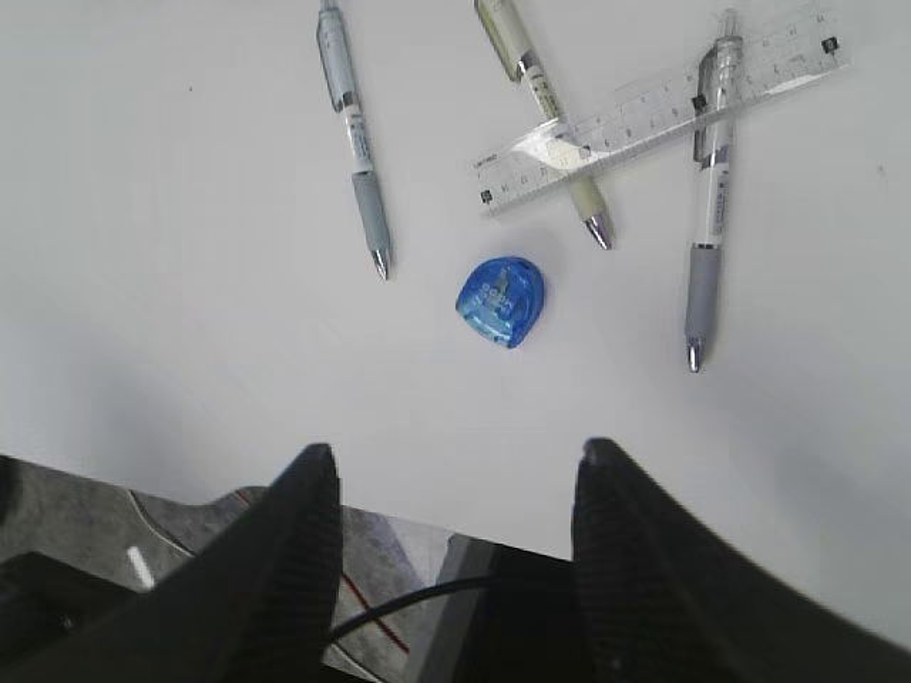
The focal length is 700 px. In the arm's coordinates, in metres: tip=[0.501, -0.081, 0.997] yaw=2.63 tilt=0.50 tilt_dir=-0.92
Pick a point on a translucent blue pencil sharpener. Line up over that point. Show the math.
Translucent blue pencil sharpener: pixel (501, 298)
Spot straight below the gripper: (660, 268)
Offset right in the picture ≈ -0.069 m
Offset up in the picture ≈ -0.017 m
Picture right, in the arm's axes = (cos(yaw), sin(yaw)) = (cos(2.63), sin(2.63)) = (-0.872, 0.490)
Picture up, in the arm's axes = (-sin(yaw), cos(yaw)) = (-0.490, -0.872)
Move = offset right × picture right + offset up × picture up = -0.069 × (-0.872, 0.490) + (-0.017) × (-0.490, -0.872) = (0.068, -0.019) m
New position = tip + move = (0.501, -0.081) + (0.068, -0.019) = (0.569, -0.100) m
Length of the move = √(0.068² + (-0.019)²) = 0.071 m
Lined up before the move (within 0.02 m)? 0.071 ≥ 0.02, so no
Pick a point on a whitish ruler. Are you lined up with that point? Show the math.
Whitish ruler: pixel (794, 50)
Spot straight below the gripper: (660, 268)
Offset right in the picture ≈ 0.045 m
Offset up in the picture ≈ 0.088 m
Picture right, in the arm's axes = (cos(yaw), sin(yaw)) = (cos(2.63), sin(2.63)) = (-0.872, 0.490)
Picture up, in the arm's axes = (-sin(yaw), cos(yaw)) = (-0.490, -0.872)
Move = offset right × picture right + offset up × picture up = 0.045 × (-0.872, 0.490) + 0.088 × (-0.490, -0.872) = (-0.082, -0.055) m
New position = tip + move = (0.501, -0.081) + (-0.082, -0.055) = (0.419, -0.136) m
Length of the move = √((-0.082)² + (-0.055)²) = 0.099 m
Lined up (within 0.02 m)? 0.099 ≥ 0.02, so no
